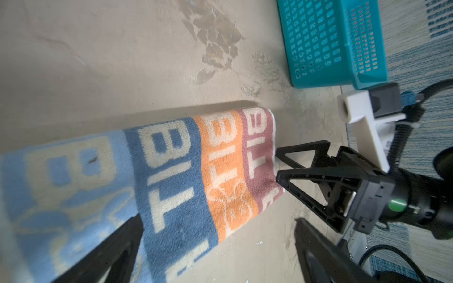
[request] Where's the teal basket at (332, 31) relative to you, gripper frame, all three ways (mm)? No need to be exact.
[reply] It needs 171 millimeters right, 113 millimeters up and 206 millimeters forward.
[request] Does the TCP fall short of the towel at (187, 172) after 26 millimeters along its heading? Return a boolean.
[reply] true
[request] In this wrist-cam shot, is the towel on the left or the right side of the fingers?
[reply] Left, no doubt.
